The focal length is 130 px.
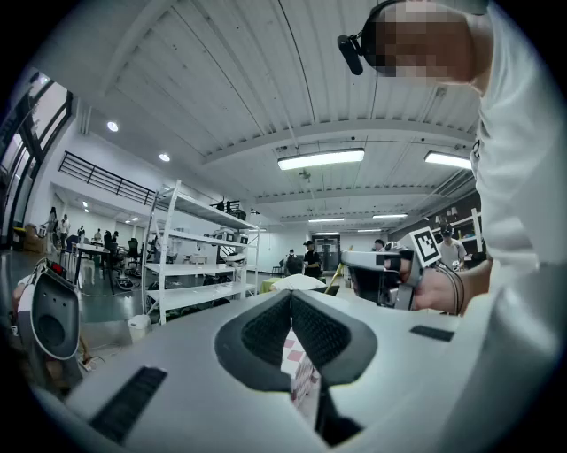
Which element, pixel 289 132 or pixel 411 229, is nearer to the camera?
pixel 289 132

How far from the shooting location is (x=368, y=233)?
17.178ft

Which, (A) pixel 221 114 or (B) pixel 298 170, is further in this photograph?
(B) pixel 298 170

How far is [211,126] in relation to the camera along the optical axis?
1462mm

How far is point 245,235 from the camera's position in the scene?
111.26 inches

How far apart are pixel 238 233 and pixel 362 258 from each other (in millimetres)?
2718

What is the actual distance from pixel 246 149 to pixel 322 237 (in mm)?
4985

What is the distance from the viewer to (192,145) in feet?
5.783

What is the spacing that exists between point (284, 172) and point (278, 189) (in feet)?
2.642

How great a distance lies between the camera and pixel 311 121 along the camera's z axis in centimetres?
145.0

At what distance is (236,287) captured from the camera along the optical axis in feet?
7.643

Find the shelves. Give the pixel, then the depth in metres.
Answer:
(190, 257), 4.389 metres

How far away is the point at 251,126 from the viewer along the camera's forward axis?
153.2 centimetres

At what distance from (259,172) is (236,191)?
782 mm

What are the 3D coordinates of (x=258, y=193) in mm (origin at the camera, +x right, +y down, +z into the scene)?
(-779, -904, 3612)

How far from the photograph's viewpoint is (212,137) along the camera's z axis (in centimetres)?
167.1

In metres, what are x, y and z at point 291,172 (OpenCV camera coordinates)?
(0.114, -1.102, 2.624)

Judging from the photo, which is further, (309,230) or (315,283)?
(309,230)
